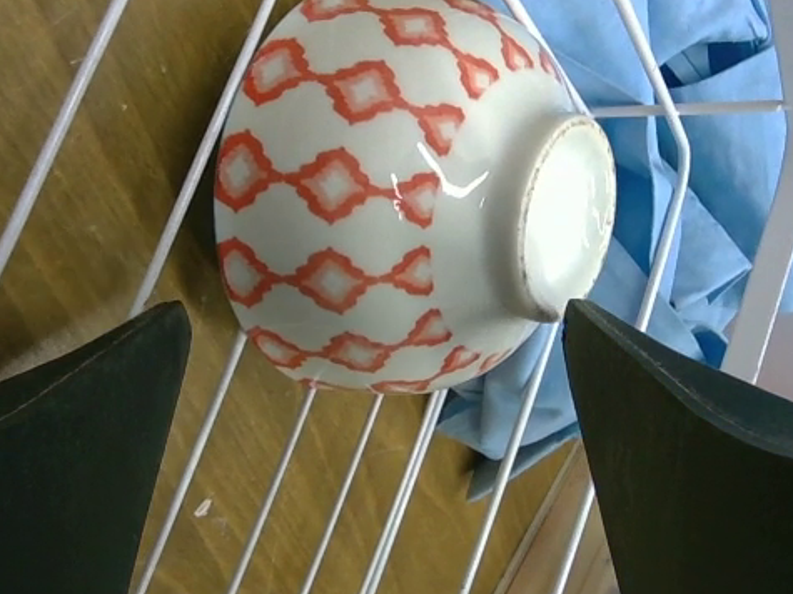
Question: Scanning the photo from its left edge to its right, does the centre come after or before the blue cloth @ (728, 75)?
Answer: before

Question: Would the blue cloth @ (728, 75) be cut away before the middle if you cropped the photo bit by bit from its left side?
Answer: no

